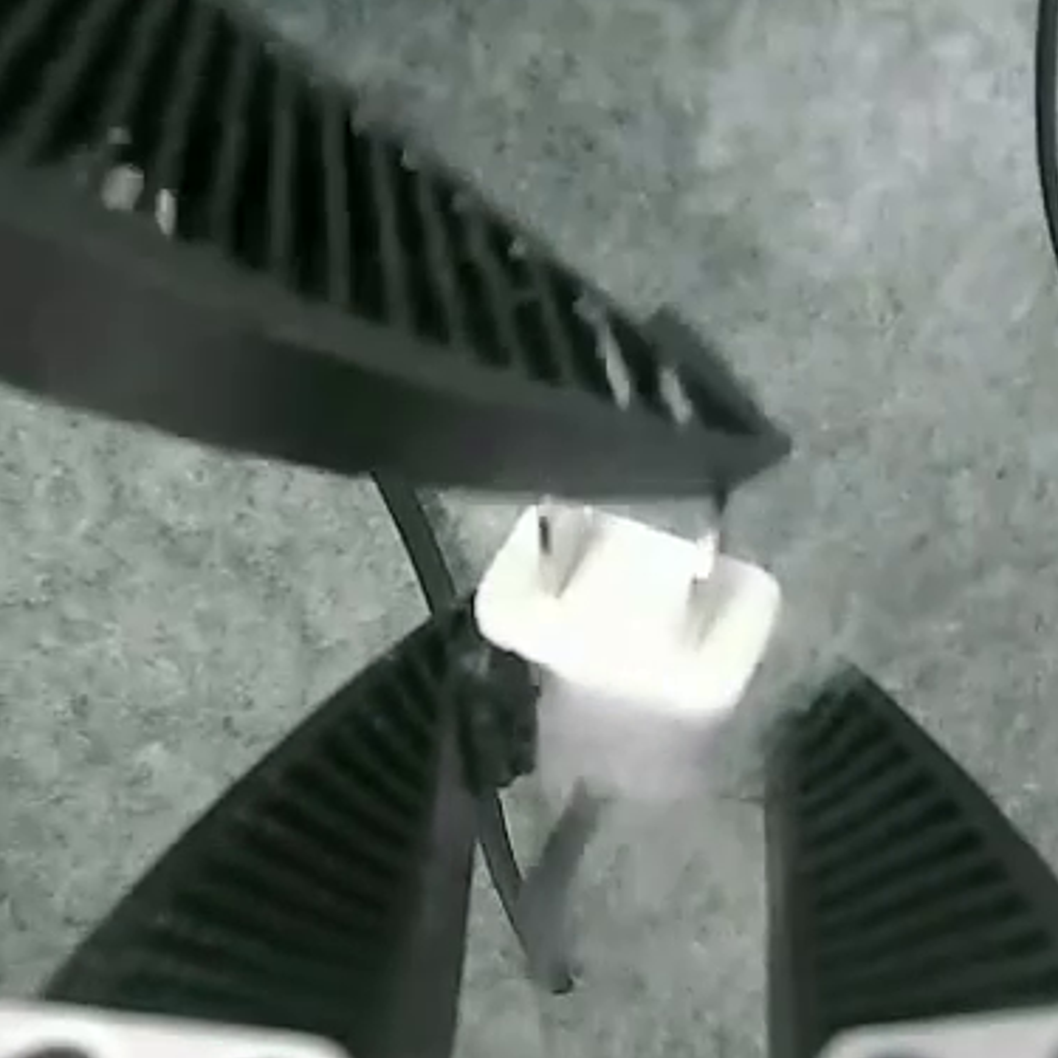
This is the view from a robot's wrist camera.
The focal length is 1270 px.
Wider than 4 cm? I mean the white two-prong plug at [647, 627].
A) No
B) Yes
A
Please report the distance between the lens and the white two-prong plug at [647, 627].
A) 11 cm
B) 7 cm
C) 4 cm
A
